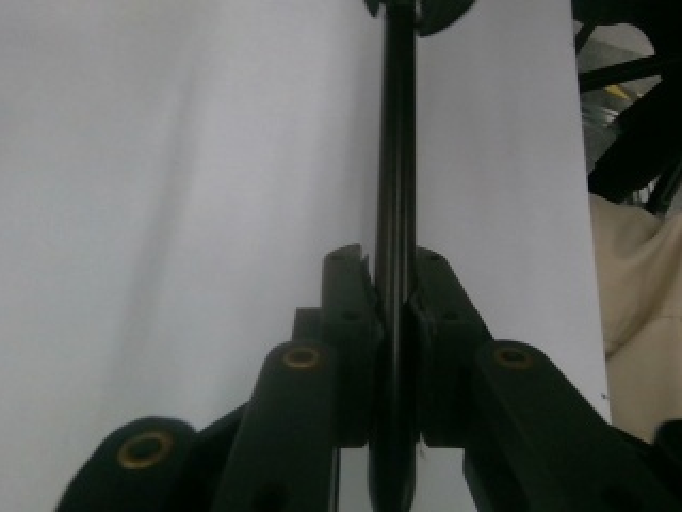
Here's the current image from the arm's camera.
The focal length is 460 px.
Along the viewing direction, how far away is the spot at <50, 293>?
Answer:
It's 0.136 metres away.
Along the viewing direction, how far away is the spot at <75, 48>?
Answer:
It's 0.171 metres away.
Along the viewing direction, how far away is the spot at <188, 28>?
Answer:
It's 0.191 metres away.
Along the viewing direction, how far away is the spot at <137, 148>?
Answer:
It's 0.163 metres away.
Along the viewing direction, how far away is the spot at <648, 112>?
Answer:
It's 0.411 metres away.
